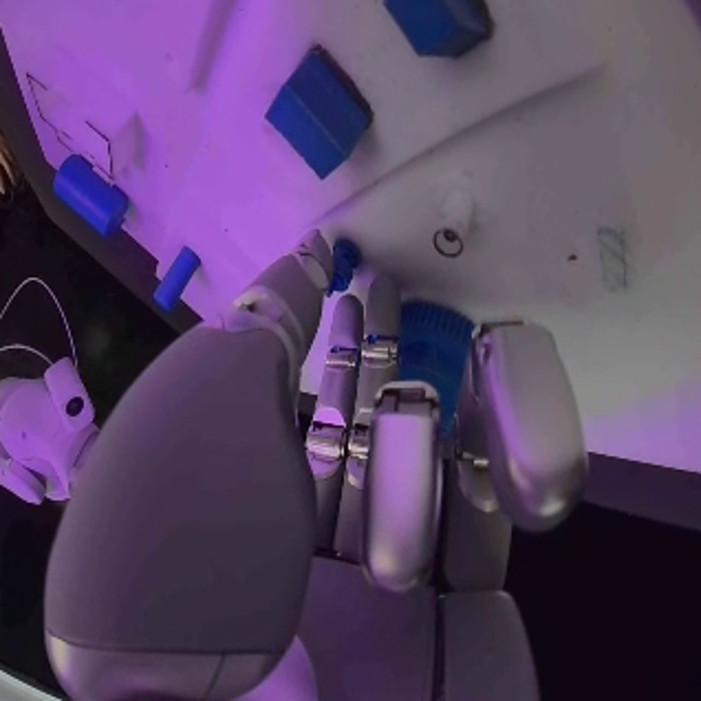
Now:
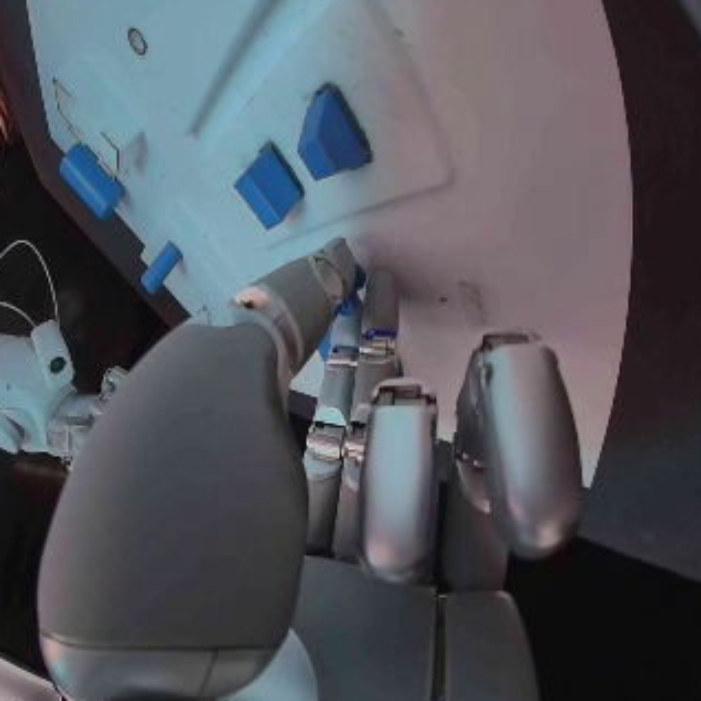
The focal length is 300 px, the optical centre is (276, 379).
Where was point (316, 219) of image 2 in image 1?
[392, 158]
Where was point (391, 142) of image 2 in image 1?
[523, 1]
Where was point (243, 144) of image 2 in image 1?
[272, 66]
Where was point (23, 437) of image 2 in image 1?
[45, 486]
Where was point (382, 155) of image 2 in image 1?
[508, 25]
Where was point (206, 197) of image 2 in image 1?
[224, 174]
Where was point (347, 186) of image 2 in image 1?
[446, 89]
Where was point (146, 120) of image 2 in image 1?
[138, 90]
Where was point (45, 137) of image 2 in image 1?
[39, 161]
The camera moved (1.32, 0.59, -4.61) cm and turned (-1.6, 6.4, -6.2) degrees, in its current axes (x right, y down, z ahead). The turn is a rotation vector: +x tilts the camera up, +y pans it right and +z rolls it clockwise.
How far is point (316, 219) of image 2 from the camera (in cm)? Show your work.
Match in image 1: (392, 158)
Lens distortion: too large to triangulate
Depth by eye ≈ 11.9 cm
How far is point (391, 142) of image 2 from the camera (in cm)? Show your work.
Match in image 1: (523, 1)
Lens distortion: too large to triangulate
Depth by eye ≈ 7.6 cm
